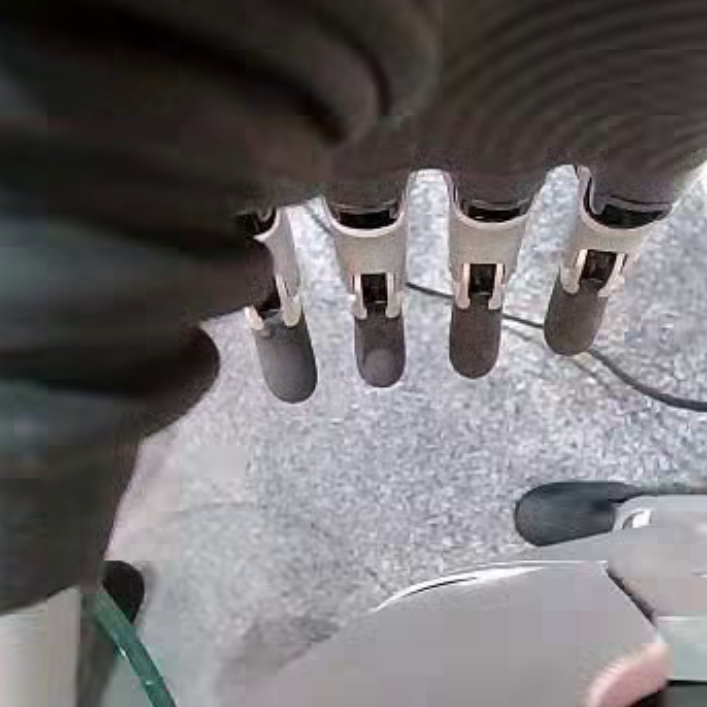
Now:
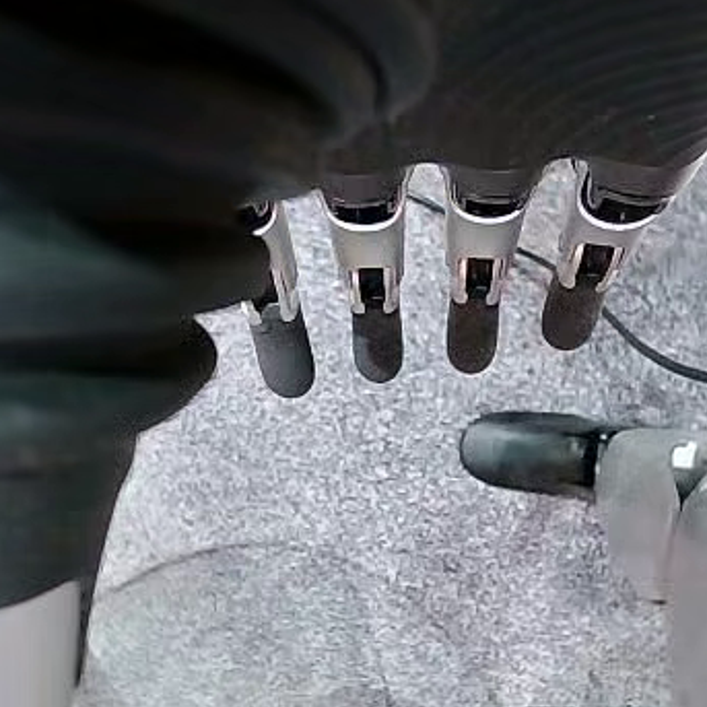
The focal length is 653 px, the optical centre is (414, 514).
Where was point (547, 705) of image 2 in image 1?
out of view
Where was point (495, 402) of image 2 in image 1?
[540, 470]
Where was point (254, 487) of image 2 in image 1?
[336, 554]
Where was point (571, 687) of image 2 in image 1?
out of view
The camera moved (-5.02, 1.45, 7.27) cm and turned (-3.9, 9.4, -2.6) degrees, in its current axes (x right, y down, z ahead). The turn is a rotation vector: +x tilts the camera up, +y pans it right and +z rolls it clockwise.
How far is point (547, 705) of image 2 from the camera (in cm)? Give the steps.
In image 1: out of view, so can't triangulate
Estimated depth ~ 60.5 cm
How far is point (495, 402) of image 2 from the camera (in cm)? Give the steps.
In image 1: (540, 470)
Lens distortion: small
Corrected for the turn = (540, 470) rotated by (3.9, -9.4, 2.6) degrees = (435, 429)
Parallax in x = 435 - 495 = -60 px
Pixels from centre = 435 - 414 = 21 px
Depth = (focal length * move right - pixels from centre * move ahead) / parallax = (653 * (-5.02) - 21 * 7.27) / (-60) = (-3278.06 - 152.67) / (-60) = -3430.73 / (-60) = 57.2 cm
